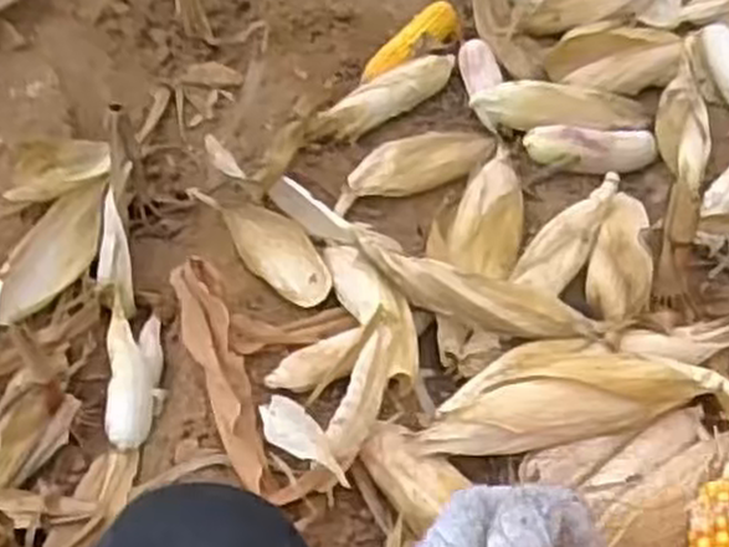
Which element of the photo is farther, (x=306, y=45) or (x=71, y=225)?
(x=306, y=45)

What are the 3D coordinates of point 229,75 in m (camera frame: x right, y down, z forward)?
(-0.210, -0.307, 1.450)

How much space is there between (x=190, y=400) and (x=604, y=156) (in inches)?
23.90

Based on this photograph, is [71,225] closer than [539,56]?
Yes

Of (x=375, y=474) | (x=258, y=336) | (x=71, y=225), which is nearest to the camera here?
(x=375, y=474)

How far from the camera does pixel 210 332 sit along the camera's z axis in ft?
3.317

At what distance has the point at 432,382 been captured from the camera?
1.045 meters

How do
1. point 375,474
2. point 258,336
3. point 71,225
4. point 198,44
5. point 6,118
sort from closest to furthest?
point 375,474 → point 258,336 → point 71,225 → point 6,118 → point 198,44

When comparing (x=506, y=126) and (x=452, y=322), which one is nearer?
(x=452, y=322)

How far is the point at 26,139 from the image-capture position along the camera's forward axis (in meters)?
1.283

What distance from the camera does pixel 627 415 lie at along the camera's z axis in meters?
0.947

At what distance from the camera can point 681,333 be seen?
1.032m

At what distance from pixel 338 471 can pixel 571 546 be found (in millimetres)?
484

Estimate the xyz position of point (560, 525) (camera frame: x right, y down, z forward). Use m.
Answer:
(0.090, 0.115, 0.433)

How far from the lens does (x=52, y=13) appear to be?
57.74 inches

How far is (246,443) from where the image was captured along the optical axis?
96.8 centimetres

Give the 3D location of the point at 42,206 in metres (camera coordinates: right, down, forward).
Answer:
(-0.414, -0.085, 1.196)

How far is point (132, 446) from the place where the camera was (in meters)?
1.022

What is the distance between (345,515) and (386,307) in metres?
0.216

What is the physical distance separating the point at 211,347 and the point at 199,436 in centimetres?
9.9

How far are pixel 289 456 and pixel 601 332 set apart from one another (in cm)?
35.5

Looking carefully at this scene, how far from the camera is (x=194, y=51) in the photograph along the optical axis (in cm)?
149.2

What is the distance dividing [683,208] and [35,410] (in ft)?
2.397
